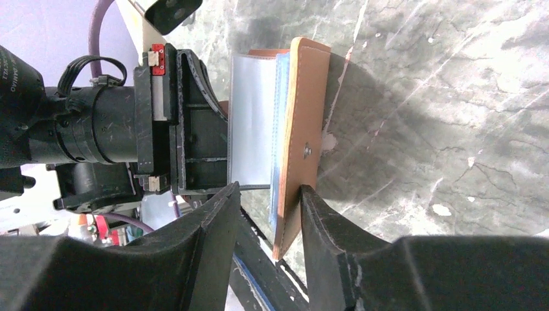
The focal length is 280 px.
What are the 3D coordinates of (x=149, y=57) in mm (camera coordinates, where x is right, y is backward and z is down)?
(-82, -175, -61)

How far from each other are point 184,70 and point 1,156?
5.01 inches

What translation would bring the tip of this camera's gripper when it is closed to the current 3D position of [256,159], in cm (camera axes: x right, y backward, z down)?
(-1.0, -3.5, -1.6)

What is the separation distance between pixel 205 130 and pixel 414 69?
0.453 ft

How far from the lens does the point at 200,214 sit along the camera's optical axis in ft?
0.319

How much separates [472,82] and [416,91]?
0.025m

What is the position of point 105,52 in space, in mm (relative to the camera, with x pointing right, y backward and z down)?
(-331, -530, -193)

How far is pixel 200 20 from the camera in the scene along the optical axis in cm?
31.6

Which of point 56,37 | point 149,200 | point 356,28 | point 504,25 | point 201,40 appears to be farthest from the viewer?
point 149,200

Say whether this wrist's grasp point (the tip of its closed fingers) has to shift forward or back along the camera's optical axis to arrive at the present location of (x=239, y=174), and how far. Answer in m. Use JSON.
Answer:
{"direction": "forward", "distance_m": 0.037}

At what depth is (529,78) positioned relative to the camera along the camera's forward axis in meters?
0.105

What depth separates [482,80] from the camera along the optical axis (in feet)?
0.383

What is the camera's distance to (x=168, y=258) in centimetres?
5.6

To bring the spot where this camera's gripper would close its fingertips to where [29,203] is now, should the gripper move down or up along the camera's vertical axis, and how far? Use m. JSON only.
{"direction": "down", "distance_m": 0.035}

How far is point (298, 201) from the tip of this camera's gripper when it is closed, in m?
0.020

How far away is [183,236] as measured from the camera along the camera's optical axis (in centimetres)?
7.7

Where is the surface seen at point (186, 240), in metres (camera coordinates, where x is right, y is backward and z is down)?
(-0.024, -0.073, 0.022)

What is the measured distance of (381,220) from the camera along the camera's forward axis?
0.168m

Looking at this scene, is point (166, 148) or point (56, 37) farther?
point (56, 37)

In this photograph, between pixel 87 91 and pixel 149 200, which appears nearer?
pixel 87 91

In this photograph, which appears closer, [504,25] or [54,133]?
[504,25]

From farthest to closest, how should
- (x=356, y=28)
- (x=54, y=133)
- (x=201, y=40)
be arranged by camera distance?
1. (x=201, y=40)
2. (x=54, y=133)
3. (x=356, y=28)

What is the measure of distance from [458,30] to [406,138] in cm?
5.4

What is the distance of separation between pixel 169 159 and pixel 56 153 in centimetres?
7.9

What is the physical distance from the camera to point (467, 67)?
0.120 metres

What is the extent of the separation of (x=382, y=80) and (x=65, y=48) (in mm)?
571

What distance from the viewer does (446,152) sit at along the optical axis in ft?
0.435
